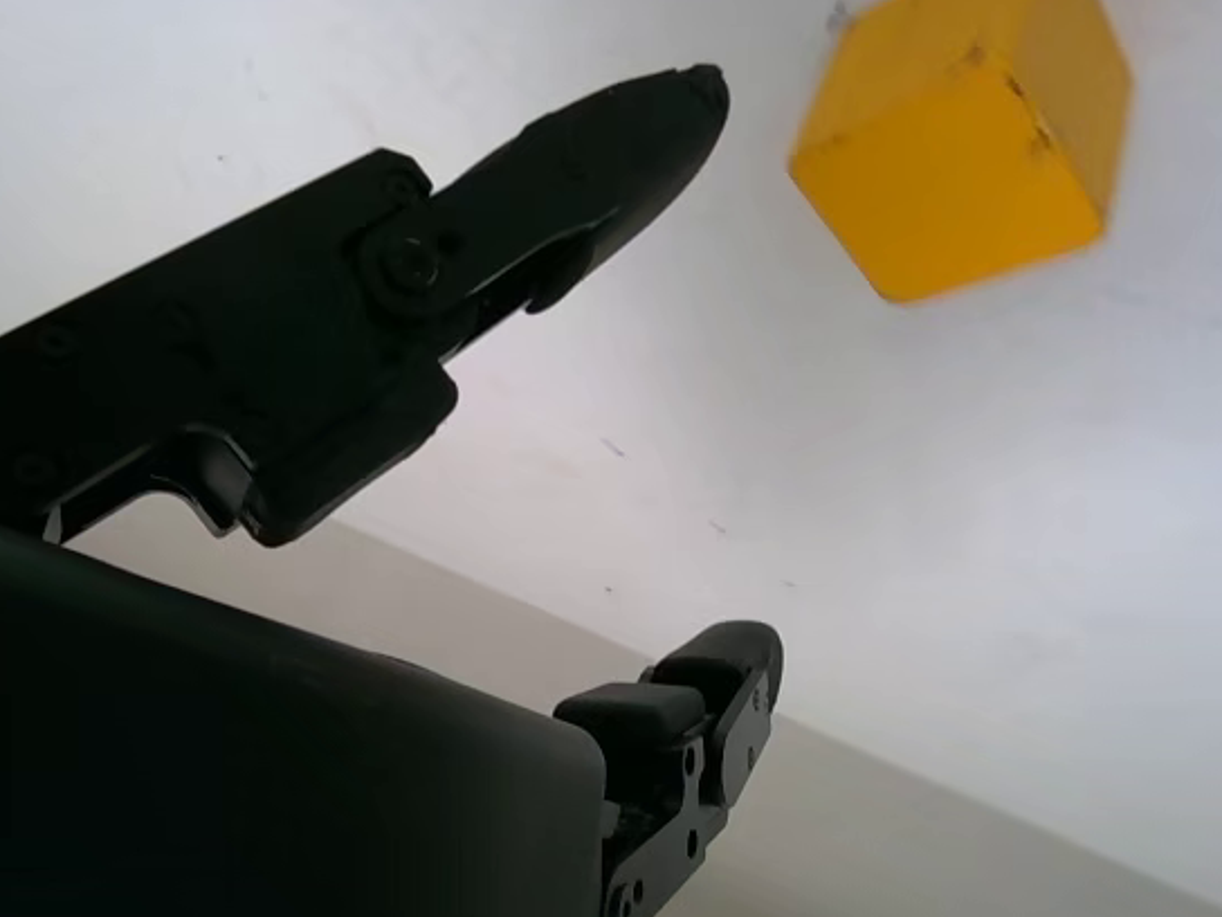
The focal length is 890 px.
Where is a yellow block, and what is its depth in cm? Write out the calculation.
Position in the image: (962, 138)
Endpoints: (796, 178), (1125, 72)
Size in the image = sqrt((1125 - 796)^2 + (178 - 72)^2) = 346 px
Real size ≈ 7.2 cm
Distance from the camera = focal length * real size / size in the image = 890 * 7.2 / 346 = 18.5 cm
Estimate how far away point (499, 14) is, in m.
0.247
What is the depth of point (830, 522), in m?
0.395
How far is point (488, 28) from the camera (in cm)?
25.2
